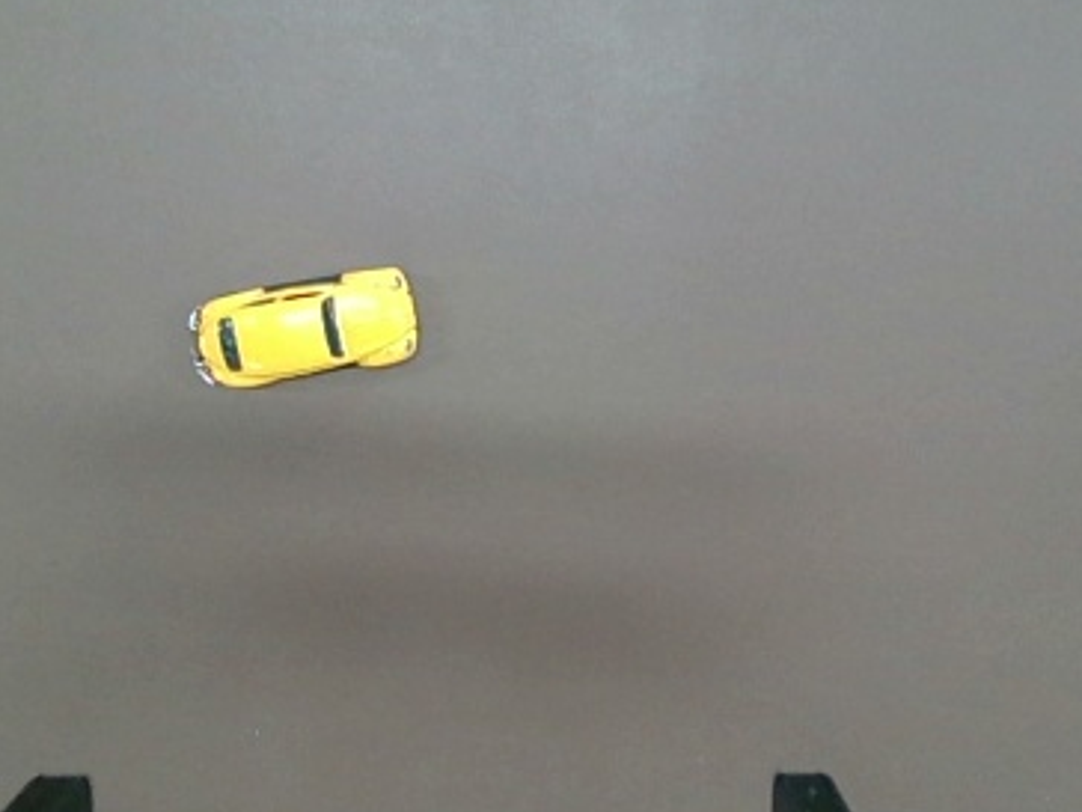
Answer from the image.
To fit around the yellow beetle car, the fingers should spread 4 cm.
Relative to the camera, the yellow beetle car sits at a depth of 54 cm.
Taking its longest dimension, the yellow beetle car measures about 11 cm.
